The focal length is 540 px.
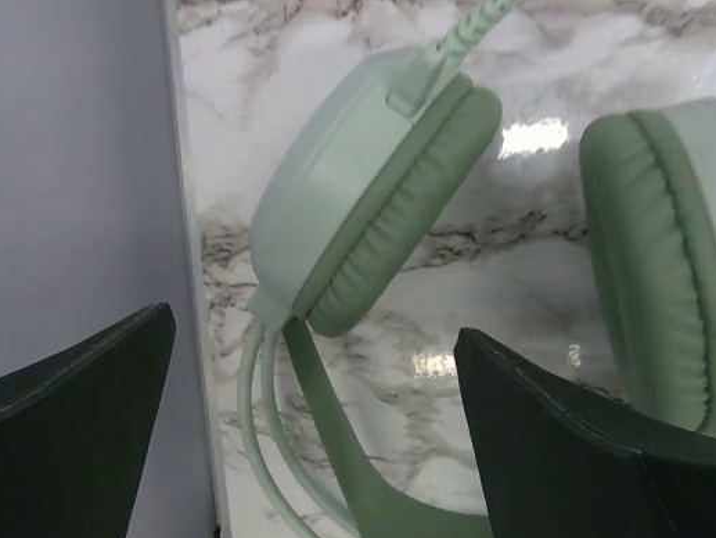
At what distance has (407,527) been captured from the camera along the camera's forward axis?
0.245 m

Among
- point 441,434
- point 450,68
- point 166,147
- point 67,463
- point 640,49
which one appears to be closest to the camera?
point 67,463

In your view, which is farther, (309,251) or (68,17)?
(68,17)

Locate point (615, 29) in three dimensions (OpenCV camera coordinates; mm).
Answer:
(99, -92, 213)

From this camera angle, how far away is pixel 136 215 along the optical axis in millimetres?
265

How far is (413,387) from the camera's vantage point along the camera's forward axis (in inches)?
10.00

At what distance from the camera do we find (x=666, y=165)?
0.140m

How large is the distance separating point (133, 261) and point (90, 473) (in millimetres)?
159

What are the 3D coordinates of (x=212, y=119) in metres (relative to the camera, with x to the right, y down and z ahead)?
(-0.071, -0.073, 0.261)

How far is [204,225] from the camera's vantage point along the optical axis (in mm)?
271

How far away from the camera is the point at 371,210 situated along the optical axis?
0.149 meters

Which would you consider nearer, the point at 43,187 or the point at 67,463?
the point at 67,463

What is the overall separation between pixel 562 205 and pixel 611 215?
80 millimetres

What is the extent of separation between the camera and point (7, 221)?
19.9cm

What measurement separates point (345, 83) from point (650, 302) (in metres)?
0.101

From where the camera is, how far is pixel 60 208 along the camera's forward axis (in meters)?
0.223

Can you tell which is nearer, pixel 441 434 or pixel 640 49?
pixel 640 49

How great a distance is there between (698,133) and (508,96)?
0.309 ft

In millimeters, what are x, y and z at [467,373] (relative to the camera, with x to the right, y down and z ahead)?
(29, 27, 144)

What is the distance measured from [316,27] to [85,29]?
10.5 centimetres

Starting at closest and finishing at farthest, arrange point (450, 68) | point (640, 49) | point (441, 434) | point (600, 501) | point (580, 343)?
point (600, 501) < point (450, 68) < point (640, 49) < point (580, 343) < point (441, 434)

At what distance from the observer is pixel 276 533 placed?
28.4cm

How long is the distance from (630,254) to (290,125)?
162mm
